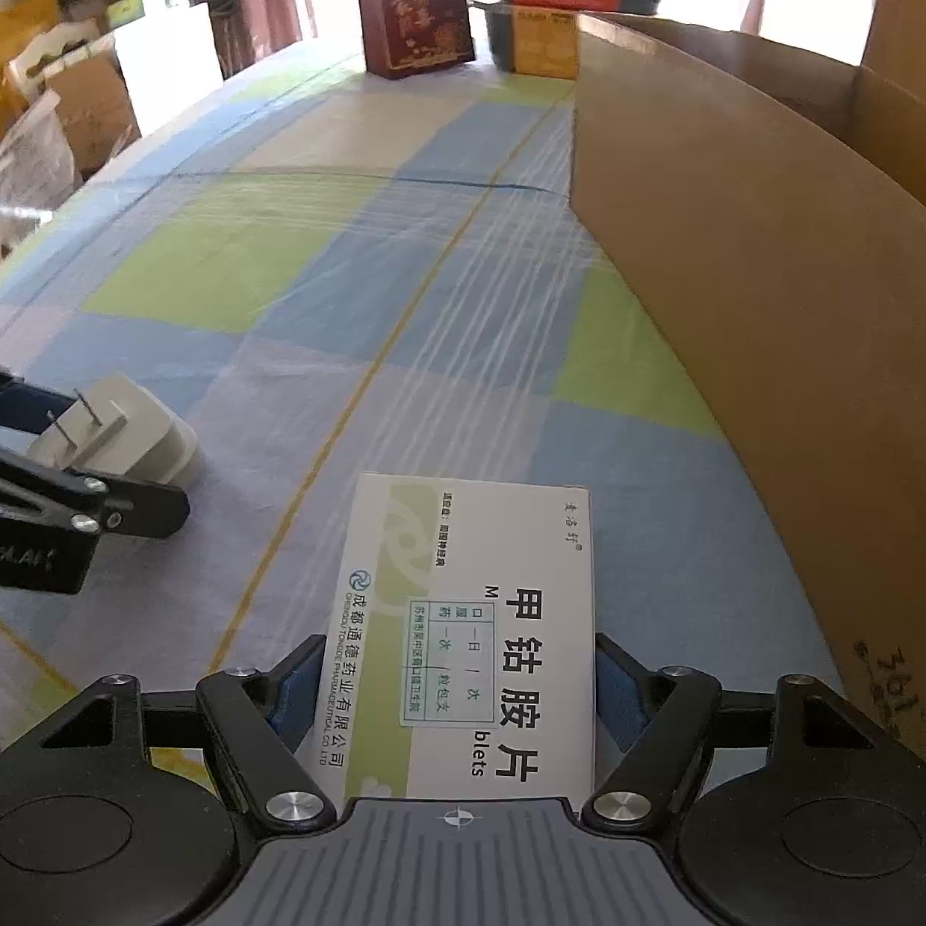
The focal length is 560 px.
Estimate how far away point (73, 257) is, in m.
0.32
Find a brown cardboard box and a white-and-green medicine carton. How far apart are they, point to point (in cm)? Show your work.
Brown cardboard box: pixel (95, 114), depth ≈ 79.8 cm
White-and-green medicine carton: pixel (457, 664), depth ≈ 12.6 cm
Gap across the image ≈ 121.1 cm
Depth gap = 79.8 − 12.6 = 67.2 cm
Total distance = √(gap across the image² + depth gap²) = √(121.1² + 67.2²) = 138.5 cm
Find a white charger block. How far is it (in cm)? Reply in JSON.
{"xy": [121, 431], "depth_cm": 17.1}
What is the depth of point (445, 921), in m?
0.04
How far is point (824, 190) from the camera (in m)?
0.11
